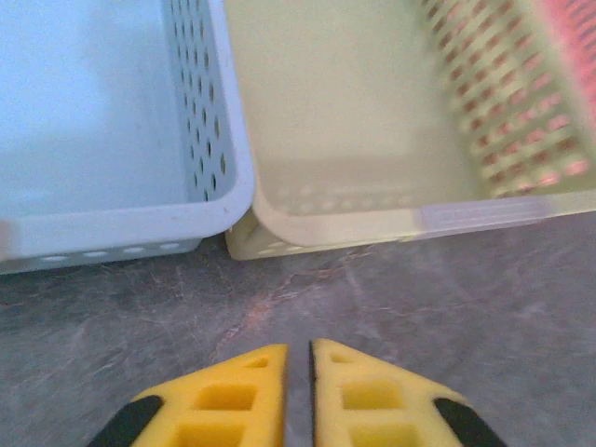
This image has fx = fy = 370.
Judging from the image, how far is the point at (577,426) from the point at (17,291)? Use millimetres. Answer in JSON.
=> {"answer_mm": 341}
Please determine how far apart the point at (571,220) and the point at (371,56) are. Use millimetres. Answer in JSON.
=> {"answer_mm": 223}
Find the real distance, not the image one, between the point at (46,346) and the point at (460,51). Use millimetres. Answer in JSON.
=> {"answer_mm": 326}
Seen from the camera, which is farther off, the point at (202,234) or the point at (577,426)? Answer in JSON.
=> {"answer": "point at (577,426)"}
